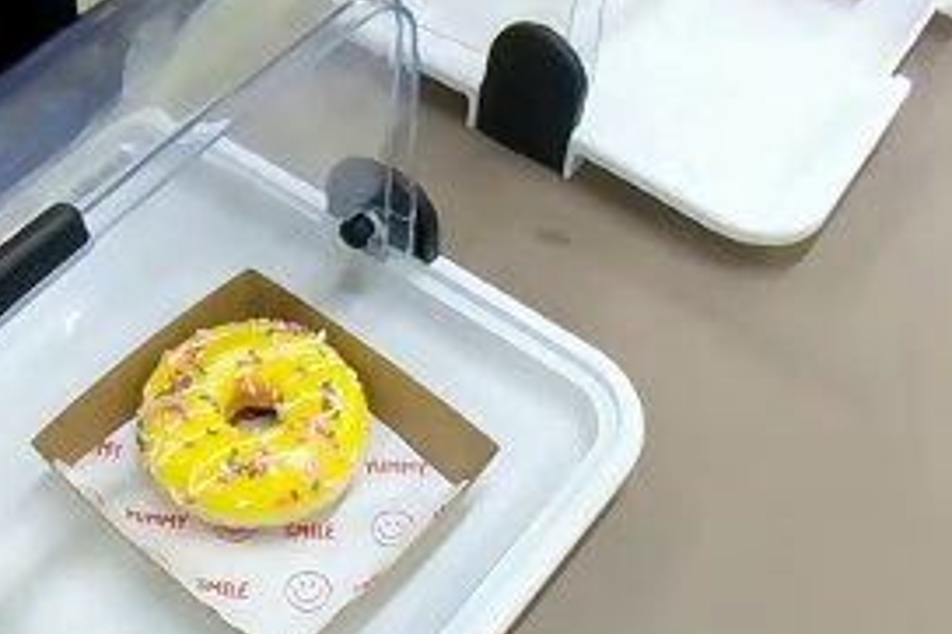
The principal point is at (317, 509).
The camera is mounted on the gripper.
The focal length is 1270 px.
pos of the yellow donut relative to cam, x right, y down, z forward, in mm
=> (-12, -14, 490)
